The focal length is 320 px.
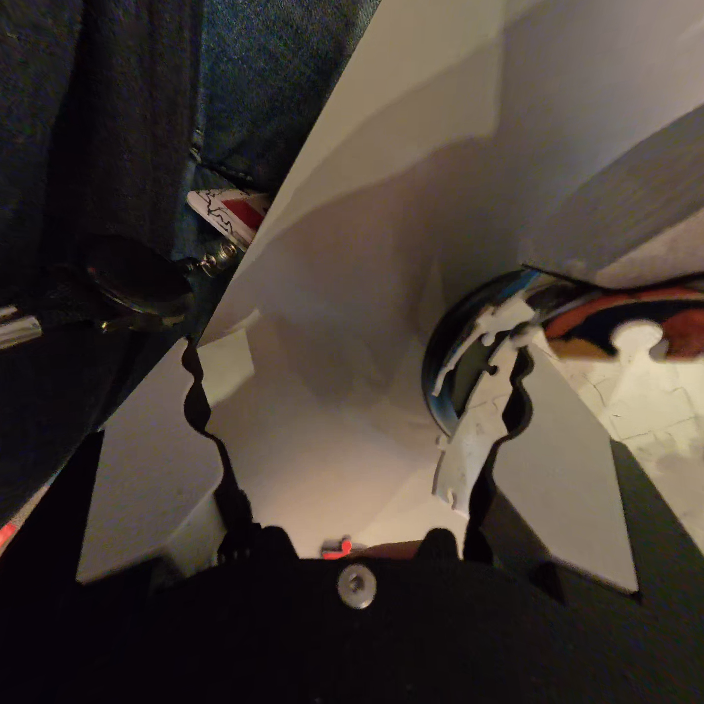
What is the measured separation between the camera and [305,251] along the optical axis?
13.3 centimetres

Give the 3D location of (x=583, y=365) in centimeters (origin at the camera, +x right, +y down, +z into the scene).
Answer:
(9.3, 0.6, 12.8)

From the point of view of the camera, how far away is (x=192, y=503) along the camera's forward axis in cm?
6.4

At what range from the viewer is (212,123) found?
0.159 m

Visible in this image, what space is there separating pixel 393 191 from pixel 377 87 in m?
0.033

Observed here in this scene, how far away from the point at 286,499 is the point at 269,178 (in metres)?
0.178

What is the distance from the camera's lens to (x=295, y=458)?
6.32 inches

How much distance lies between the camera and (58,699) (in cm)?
3.9

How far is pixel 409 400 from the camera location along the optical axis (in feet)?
0.504

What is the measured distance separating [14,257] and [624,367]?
19.0 cm

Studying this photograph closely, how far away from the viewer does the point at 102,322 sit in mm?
77

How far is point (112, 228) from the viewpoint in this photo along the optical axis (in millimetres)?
110

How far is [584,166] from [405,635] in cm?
16.1

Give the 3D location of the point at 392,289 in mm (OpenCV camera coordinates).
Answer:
(17, -26, 138)

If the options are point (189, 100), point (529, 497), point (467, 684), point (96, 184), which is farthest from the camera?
point (189, 100)

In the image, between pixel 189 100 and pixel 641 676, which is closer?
pixel 641 676

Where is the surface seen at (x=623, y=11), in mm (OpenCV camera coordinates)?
(92, -115, 113)

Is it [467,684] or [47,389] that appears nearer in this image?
[467,684]

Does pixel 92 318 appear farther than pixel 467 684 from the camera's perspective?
Yes

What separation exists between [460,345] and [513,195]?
71mm

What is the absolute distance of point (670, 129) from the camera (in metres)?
0.045

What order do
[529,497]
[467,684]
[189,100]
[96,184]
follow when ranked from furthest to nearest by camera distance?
1. [189,100]
2. [96,184]
3. [529,497]
4. [467,684]

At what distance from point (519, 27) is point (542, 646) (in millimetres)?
170
